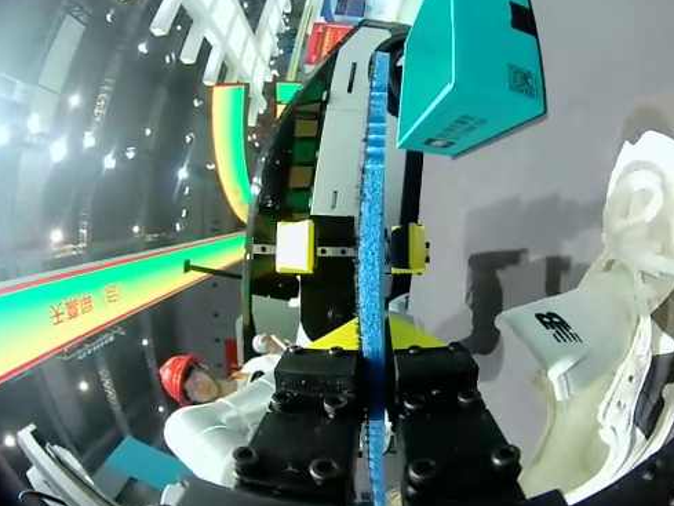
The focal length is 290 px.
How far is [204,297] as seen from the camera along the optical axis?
20.082 feet

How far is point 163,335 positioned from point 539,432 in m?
7.069

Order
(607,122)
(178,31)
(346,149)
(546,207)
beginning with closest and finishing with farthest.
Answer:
1. (607,122)
2. (546,207)
3. (346,149)
4. (178,31)

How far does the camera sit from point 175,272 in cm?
595.1

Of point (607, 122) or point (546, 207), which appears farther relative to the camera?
point (546, 207)

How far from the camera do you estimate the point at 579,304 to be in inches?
4.05

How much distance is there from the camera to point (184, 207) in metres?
6.005

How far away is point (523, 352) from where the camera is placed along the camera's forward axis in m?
0.317

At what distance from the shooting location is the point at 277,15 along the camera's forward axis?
5311 mm

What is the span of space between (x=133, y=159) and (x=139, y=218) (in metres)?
1.158

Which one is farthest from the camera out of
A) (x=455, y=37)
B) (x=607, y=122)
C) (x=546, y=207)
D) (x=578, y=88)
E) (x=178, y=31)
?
(x=178, y=31)

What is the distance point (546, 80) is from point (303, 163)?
2.457 m

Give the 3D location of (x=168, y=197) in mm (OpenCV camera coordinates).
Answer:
(-3660, -1038, 5485)

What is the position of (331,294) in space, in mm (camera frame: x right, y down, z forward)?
(-5, 32, 226)

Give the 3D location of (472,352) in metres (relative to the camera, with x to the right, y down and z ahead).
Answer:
(0.236, 0.188, 0.468)

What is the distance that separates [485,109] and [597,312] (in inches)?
12.75

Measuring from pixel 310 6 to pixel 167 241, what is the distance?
634.7cm

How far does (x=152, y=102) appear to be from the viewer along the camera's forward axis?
4439mm

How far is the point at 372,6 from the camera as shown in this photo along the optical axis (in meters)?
4.587

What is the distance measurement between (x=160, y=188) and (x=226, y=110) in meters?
2.161

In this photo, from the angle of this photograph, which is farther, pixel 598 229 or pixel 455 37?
pixel 455 37

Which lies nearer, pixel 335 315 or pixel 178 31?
pixel 335 315

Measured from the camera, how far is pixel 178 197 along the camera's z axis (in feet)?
18.867
